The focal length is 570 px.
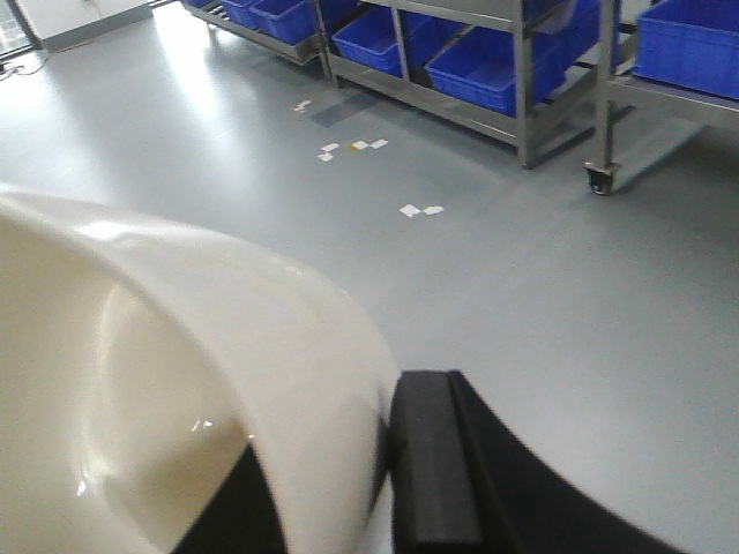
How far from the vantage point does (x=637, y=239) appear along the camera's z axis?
1562mm

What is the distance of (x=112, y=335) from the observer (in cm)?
17.8

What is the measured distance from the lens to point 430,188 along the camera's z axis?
6.436 ft

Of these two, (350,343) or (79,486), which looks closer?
(350,343)

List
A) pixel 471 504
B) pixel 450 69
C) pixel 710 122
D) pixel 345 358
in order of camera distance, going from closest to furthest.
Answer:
pixel 471 504 → pixel 345 358 → pixel 710 122 → pixel 450 69

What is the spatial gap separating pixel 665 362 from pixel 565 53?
1.157m

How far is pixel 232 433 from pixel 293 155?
88.54 inches

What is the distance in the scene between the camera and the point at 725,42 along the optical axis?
130.8 centimetres

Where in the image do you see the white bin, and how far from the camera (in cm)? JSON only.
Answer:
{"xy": [173, 347], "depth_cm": 17.2}

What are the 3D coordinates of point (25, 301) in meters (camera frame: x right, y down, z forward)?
(-0.093, 0.012, 0.157)

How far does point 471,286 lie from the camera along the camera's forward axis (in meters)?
1.557

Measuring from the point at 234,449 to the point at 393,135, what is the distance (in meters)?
2.212

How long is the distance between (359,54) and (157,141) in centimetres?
104.9

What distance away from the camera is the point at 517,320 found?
143.1cm

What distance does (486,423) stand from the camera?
9.8cm

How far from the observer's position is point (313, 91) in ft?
9.223

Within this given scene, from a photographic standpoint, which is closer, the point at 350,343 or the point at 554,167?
the point at 350,343

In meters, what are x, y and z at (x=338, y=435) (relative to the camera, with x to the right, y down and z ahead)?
(-0.005, 0.031, 0.100)
